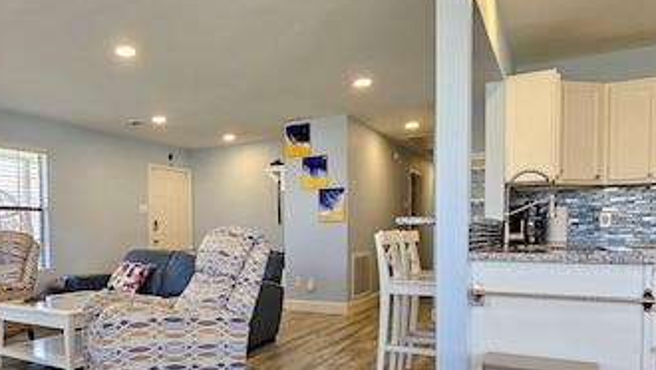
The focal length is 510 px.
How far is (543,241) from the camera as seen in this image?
172 inches

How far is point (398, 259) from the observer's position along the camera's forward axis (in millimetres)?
3301

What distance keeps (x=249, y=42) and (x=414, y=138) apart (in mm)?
4864

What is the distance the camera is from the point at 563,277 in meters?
2.23

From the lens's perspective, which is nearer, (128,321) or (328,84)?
(128,321)

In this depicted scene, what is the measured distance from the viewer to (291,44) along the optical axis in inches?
152

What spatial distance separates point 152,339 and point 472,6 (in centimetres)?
216

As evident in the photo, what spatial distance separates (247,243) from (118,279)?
6.04 feet

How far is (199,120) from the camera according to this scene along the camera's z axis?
6000 millimetres

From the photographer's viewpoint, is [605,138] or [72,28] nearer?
[72,28]

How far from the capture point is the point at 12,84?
4230mm

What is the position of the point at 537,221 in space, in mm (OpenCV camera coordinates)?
(1595, 327, 4423)

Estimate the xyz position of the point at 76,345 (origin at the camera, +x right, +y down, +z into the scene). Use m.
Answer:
(-1.89, 1.20, 3.44)

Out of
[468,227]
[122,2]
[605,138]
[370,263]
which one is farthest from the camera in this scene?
[370,263]

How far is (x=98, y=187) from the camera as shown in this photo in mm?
6215

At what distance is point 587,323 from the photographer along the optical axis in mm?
2202

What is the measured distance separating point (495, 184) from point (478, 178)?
0.40 metres

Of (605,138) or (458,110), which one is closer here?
(458,110)

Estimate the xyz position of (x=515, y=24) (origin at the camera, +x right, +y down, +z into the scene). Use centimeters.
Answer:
(121, -105, 397)

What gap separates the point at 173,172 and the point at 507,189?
517 centimetres

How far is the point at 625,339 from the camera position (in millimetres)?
2162

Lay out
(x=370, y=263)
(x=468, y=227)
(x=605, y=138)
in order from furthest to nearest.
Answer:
1. (x=370, y=263)
2. (x=605, y=138)
3. (x=468, y=227)

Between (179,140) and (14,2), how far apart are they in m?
4.36
